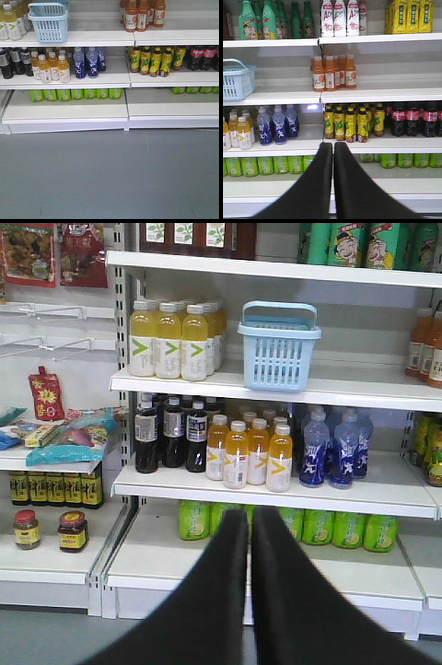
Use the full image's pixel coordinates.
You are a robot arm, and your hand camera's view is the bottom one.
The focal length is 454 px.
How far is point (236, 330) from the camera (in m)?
1.435
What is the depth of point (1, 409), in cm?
143.9
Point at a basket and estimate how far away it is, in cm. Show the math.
Pixel: (278, 347)
Endpoints: (243, 344), (313, 348)
Apparent size = sqrt((313 - 243)^2 + (348 - 344)^2) = 70 px
True size: about 16.5 cm
Distance = focal length * true size / apparent size = 454 * 16.5 / 70 = 107.0 cm
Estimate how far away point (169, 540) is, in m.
1.429
